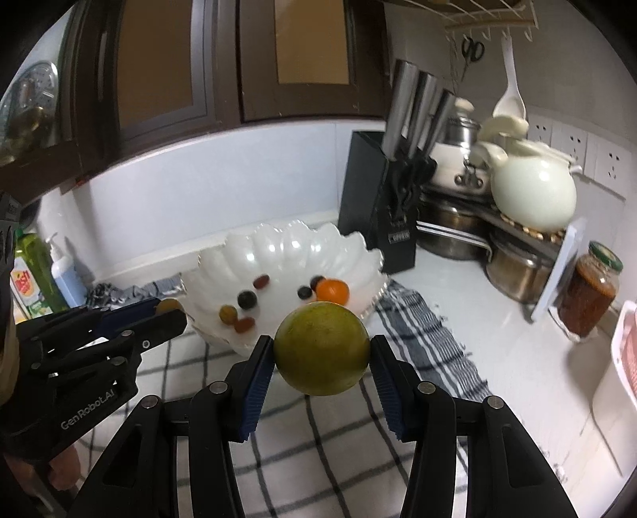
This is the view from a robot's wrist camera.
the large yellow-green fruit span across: 4.4 cm
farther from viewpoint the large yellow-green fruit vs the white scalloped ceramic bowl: the white scalloped ceramic bowl
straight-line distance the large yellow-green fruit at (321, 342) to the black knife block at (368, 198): 29.6 cm
